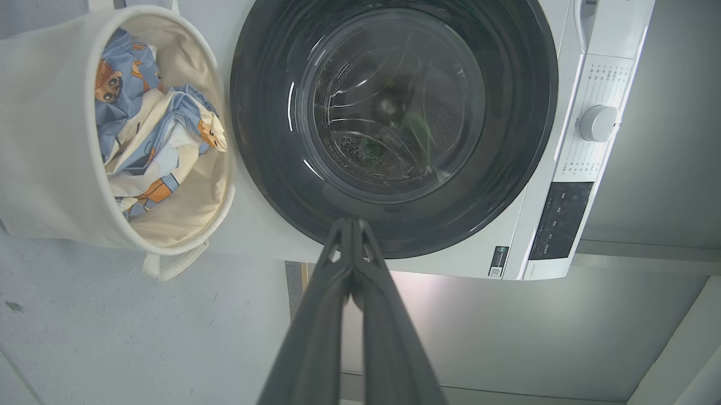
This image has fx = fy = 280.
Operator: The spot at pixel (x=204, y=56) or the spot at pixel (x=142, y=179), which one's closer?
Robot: spot at pixel (x=142, y=179)
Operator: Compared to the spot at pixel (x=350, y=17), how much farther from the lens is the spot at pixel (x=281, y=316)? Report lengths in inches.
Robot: 38.5
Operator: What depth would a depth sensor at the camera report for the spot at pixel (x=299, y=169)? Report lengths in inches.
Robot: 18.8
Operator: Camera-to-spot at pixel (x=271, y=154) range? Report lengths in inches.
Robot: 18.1
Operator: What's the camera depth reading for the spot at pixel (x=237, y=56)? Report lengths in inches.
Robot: 16.1
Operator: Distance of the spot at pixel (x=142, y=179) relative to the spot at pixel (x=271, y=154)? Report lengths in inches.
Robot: 7.4
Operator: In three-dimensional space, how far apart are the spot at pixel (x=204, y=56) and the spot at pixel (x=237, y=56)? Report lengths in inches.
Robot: 2.3
